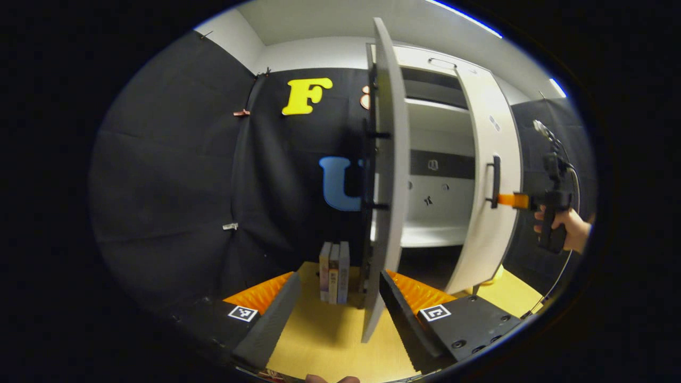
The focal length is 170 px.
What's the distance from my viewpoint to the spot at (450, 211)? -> around 25.3 inches
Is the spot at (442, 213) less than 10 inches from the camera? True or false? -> false
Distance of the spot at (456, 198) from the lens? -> around 25.0 inches
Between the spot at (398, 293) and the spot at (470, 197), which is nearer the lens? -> the spot at (398, 293)
